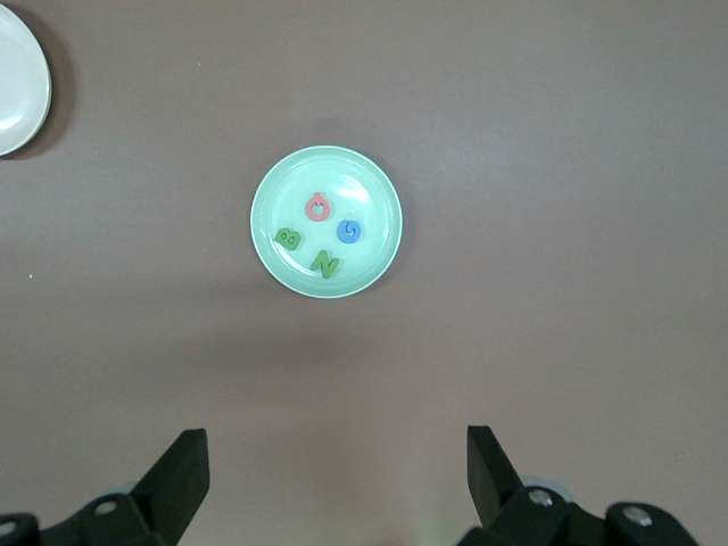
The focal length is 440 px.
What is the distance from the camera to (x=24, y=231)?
0.609 meters

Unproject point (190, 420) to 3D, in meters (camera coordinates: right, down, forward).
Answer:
(-0.259, 0.214, 0.645)

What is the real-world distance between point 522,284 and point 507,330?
6.7cm

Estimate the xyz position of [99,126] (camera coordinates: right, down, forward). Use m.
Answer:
(-0.360, -0.199, 0.587)

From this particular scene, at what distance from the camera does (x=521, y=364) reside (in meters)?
0.622

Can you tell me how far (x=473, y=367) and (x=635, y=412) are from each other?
0.801 ft

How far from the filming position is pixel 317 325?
620 millimetres

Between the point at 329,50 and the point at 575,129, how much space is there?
0.337 metres

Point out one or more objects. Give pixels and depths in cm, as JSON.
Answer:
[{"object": "pale mint plate", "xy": [371, 188], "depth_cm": 58.6}]

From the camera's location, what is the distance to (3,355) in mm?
638

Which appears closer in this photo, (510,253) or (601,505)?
(510,253)

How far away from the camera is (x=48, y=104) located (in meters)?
0.566

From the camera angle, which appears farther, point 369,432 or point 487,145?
point 369,432

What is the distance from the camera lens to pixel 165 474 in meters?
0.119

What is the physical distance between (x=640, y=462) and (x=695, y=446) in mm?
80

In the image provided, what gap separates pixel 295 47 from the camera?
1.862 ft

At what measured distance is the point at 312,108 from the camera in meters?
0.578

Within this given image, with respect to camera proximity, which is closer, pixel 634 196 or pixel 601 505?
pixel 634 196
